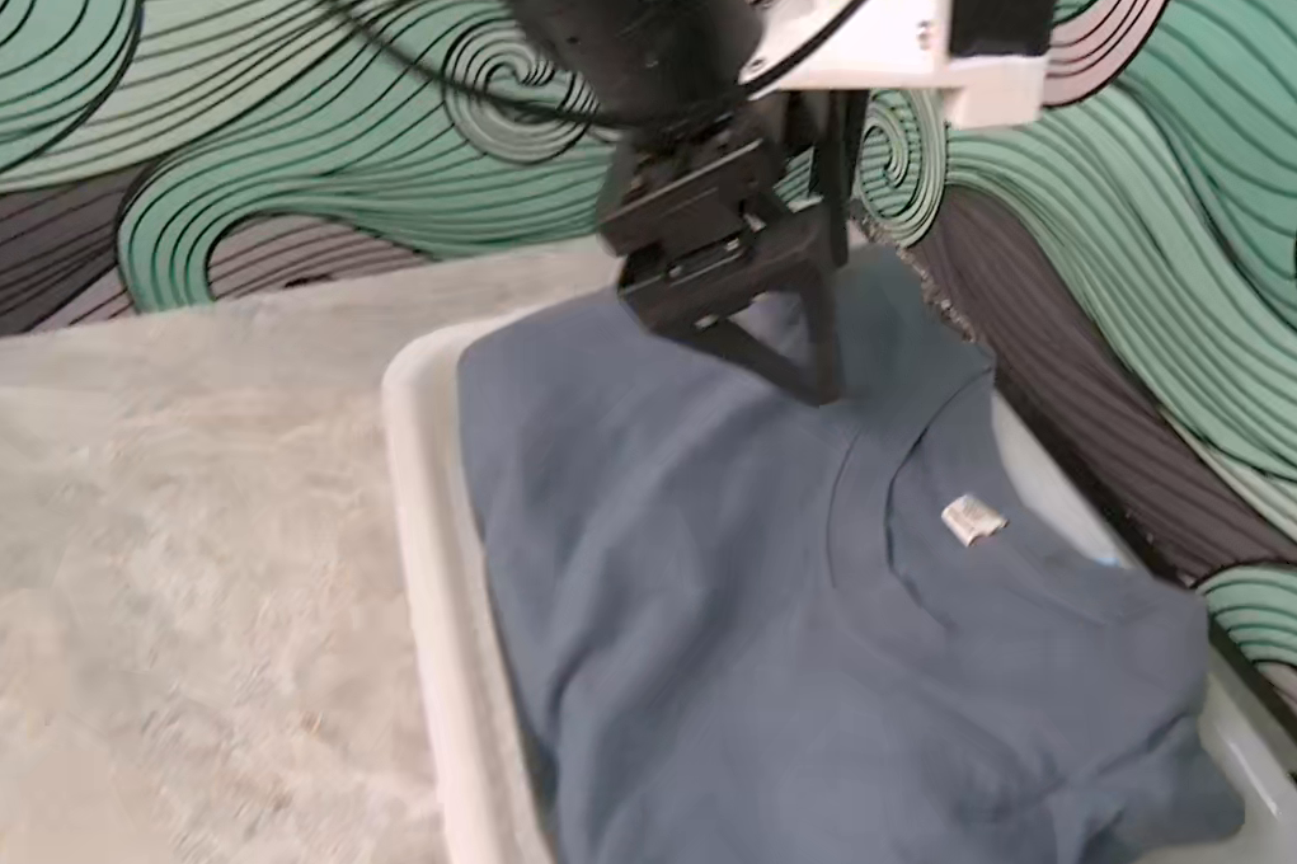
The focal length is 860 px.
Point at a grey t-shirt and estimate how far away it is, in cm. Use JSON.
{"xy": [864, 727], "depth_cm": 28.2}
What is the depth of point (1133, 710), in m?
0.287
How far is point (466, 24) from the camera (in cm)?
56.6
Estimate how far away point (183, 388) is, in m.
0.448
